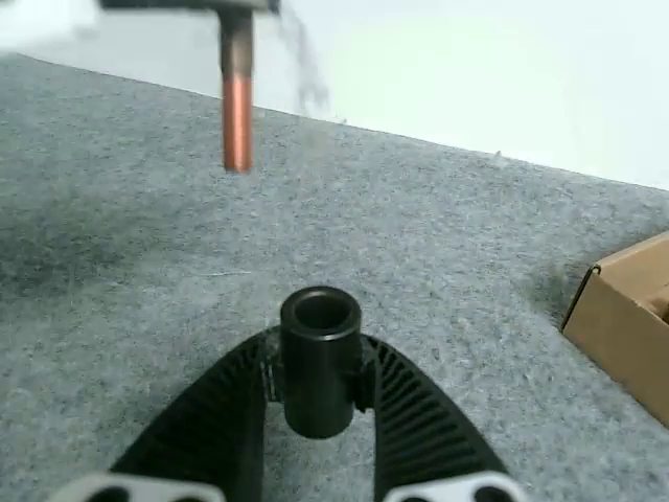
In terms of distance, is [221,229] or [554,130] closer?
[221,229]

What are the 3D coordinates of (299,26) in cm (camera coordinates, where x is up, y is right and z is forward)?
(20.8, -4.4, 43.9)

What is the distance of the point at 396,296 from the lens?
28.5 cm

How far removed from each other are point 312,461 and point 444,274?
147 millimetres

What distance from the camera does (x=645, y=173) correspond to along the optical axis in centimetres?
39.8

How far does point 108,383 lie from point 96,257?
4.03 inches

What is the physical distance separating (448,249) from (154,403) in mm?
204

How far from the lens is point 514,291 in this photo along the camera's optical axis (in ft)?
0.964

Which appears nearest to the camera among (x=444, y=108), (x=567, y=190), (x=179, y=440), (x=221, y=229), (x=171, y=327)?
(x=179, y=440)

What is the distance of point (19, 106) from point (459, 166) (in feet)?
1.443

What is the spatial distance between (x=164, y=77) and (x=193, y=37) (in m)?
0.068

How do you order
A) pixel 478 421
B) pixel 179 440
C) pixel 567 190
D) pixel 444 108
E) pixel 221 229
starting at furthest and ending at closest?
pixel 444 108 → pixel 567 190 → pixel 221 229 → pixel 478 421 → pixel 179 440

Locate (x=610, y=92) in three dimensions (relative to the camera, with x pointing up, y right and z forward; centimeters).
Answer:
(12.5, 20.8, 37.3)

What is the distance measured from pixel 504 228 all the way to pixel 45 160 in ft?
1.225

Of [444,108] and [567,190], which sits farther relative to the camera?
[444,108]

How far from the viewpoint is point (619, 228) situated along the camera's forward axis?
35.0cm

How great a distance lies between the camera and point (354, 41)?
427 mm

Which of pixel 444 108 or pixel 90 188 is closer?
pixel 90 188

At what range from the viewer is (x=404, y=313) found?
27.4 centimetres

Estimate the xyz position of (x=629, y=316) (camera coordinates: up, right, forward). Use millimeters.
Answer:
(-31, 136, 227)

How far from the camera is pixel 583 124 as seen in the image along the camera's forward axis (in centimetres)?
39.4

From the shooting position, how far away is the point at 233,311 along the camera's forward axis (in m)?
0.271

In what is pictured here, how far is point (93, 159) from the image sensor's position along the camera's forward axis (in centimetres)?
39.8
